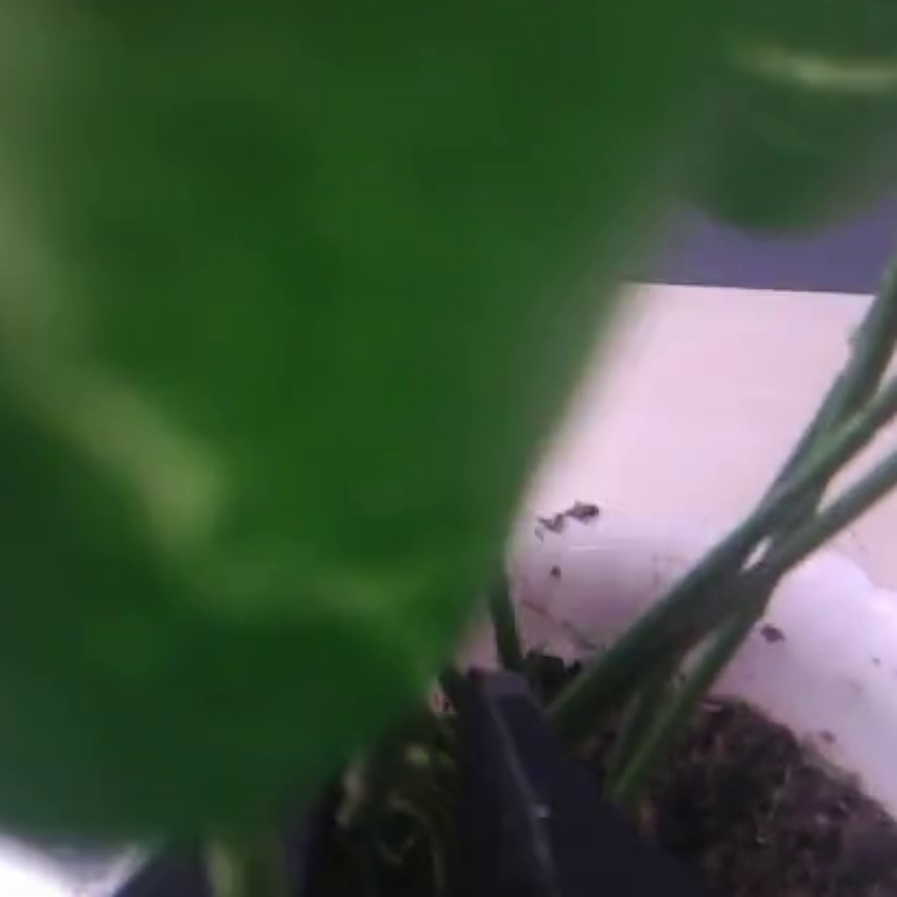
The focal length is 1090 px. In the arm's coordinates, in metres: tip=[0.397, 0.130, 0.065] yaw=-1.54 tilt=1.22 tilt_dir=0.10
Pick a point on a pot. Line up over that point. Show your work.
Pot: at (849, 661)
Where the gripper would land: below the image
Offset right in the image ≈ 0.061 m
Offset up in the image ≈ 0.038 m
Image right, in the arm's axes = (cos(yaw), sin(yaw)) = (cos(-1.54), sin(-1.54)) = (0.031, -1.000)
Image up, in the arm's axes = (-sin(yaw), cos(yaw)) = (1.000, 0.031)
Move = offset right * image right + offset up * image up = 0.061 * (0.031, -1.000) + 0.038 * (1.000, 0.031) = (0.040, -0.060) m
Target = tip + move = (0.397, 0.130) + (0.040, -0.060) = (0.437, 0.070) m
Distance to move = sqrt(0.040^2 + (-0.060)^2) = 0.072 m
Lined up to begin with (within 0.02 m)? 0.072 >= 0.02, so no
